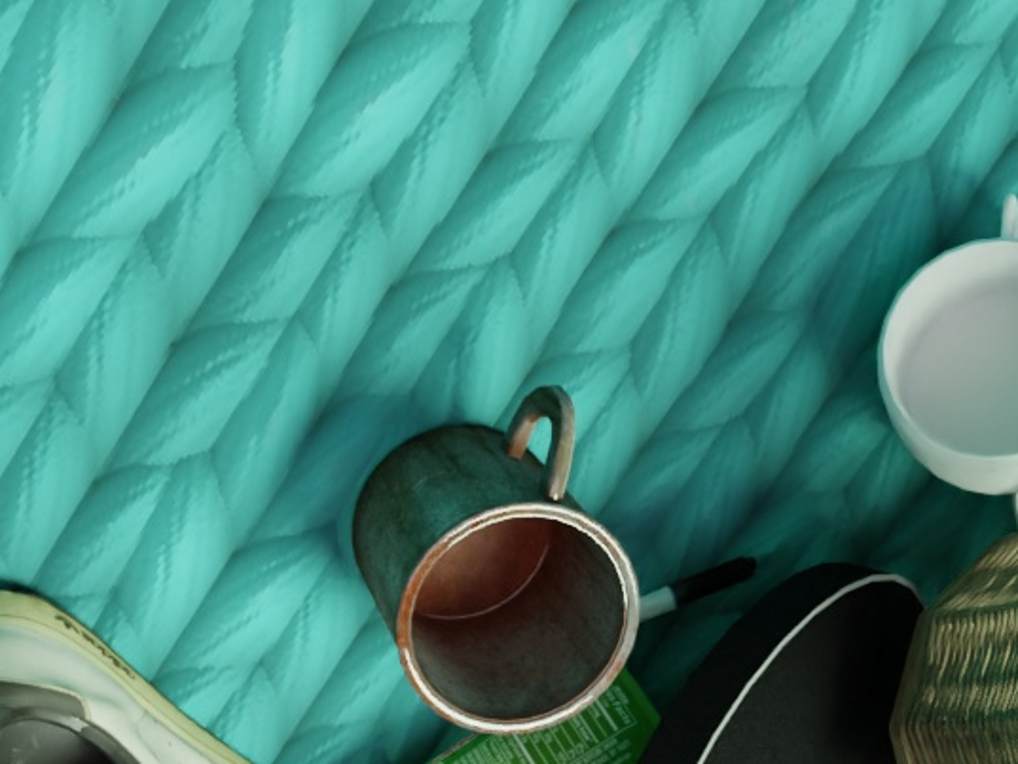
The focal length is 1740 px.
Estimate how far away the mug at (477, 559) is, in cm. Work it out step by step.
Edge pixels: (438, 425), (552, 726)
True span ~ 12.2 cm
Span in the image = sqrt((552 - 438)**2 + (726 - 425)**2) = 322 px
Depth = focal length * true span / span in the image = 1740 * 12.2 / 322 = 65.9 cm
